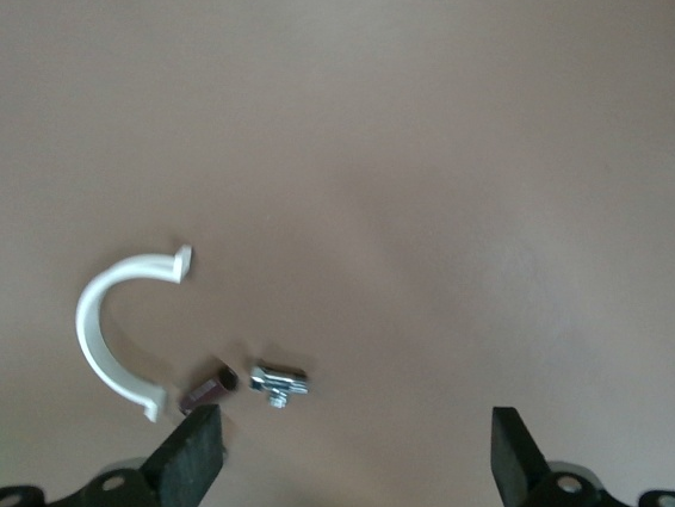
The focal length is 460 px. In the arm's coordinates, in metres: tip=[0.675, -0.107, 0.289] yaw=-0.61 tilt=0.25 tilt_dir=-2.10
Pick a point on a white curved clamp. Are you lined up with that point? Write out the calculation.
White curved clamp: pixel (162, 267)
Where the gripper would land: (367, 222)
Offset right in the image ≈ -0.196 m
Offset up in the image ≈ -0.035 m
Image right, in the arm's axes = (cos(yaw), sin(yaw)) = (cos(-0.61), sin(-0.61)) = (0.820, -0.573)
Image up, in the arm's axes = (-sin(yaw), cos(yaw)) = (0.573, 0.820)
Move = offset right × image right + offset up × image up = -0.196 × (0.820, -0.573) + (-0.035) × (0.573, 0.820) = (-0.181, 0.084) m
Goal = tip + move = (0.675, -0.107) + (-0.181, 0.084) = (0.494, -0.023) m
Distance to move = √((-0.181)² + 0.084²) = 0.200 m
Lined up (within 0.02 m)? 0.200 ≥ 0.02, so no
